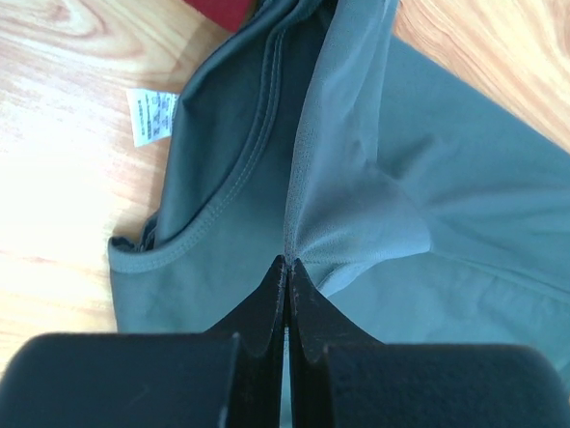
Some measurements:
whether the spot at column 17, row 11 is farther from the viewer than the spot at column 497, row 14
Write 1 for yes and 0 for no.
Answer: 0
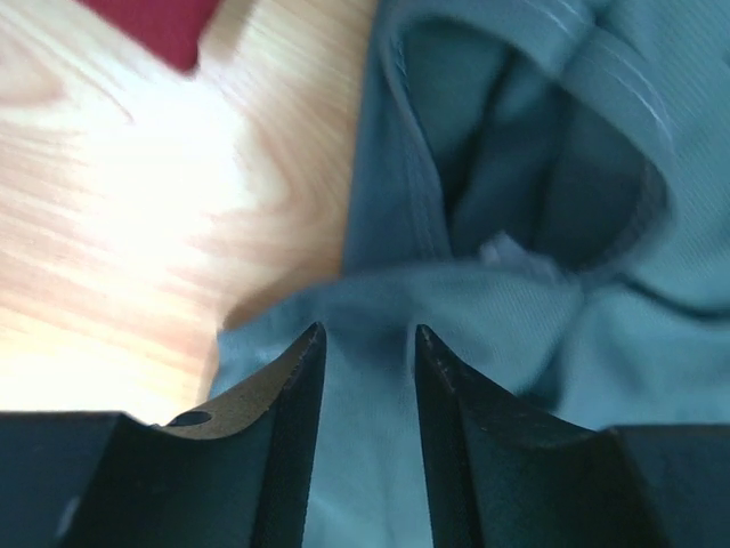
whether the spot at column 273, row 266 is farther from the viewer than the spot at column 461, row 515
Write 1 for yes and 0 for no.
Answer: 1
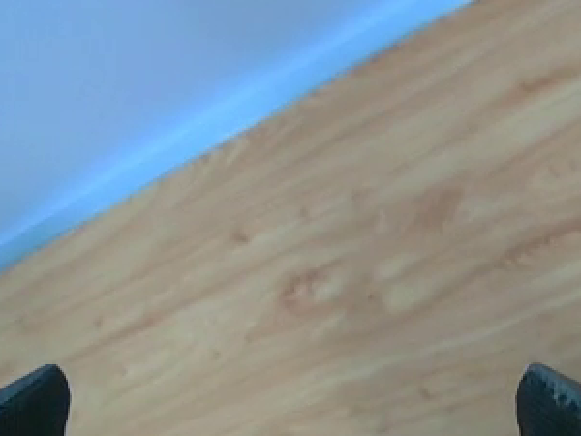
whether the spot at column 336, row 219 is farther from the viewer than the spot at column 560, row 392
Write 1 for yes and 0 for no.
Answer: 1
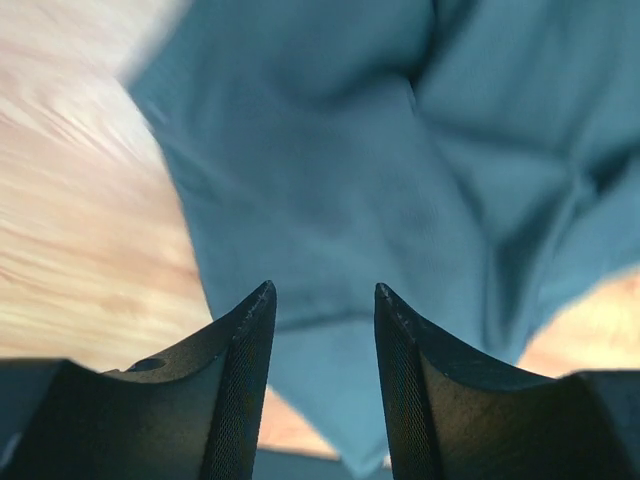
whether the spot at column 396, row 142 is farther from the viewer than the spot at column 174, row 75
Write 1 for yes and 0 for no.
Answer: 1
